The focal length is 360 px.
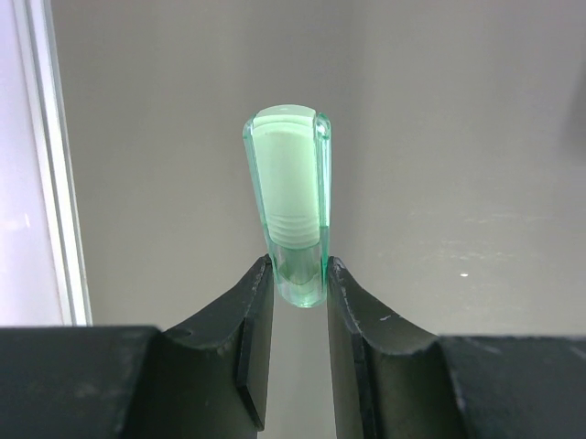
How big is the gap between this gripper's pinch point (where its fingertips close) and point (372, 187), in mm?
137

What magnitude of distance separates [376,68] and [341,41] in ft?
0.097

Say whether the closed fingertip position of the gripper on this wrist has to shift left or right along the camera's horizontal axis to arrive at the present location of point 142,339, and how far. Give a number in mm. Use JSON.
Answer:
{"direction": "left", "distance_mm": 17}

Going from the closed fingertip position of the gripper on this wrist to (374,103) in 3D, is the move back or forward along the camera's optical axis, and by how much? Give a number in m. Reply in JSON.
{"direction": "forward", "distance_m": 0.102}

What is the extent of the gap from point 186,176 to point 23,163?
15.4 cm

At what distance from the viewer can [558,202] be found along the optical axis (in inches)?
10.14

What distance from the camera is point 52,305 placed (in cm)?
34.8

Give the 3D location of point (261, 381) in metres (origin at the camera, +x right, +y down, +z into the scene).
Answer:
(-0.010, 0.045, 0.099)

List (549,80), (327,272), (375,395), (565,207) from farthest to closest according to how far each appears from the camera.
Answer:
(565,207) > (549,80) > (327,272) > (375,395)

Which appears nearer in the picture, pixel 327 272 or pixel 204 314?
pixel 204 314

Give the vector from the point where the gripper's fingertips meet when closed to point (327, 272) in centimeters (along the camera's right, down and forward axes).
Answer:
(1.0, 0.0, -2.0)

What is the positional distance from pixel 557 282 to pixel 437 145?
145mm

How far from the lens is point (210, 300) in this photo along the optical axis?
308 mm

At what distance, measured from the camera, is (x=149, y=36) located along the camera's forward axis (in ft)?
0.829

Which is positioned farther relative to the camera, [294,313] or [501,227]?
[294,313]

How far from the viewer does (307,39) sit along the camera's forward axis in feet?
0.799

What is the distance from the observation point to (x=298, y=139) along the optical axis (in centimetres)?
12.2

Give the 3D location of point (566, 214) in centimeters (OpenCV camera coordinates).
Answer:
(19.7, -0.4, 25.9)

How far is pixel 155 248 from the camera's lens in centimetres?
29.9

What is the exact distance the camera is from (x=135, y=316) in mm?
320

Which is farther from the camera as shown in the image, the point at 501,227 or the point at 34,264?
the point at 34,264

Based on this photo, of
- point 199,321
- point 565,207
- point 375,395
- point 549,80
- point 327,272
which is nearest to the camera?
point 375,395

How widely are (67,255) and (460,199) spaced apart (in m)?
0.337

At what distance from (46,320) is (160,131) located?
0.772ft

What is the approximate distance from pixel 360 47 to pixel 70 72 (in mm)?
215

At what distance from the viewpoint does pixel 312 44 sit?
24.4 cm

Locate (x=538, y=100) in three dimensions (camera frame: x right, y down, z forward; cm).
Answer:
(16.4, -8.2, 24.0)
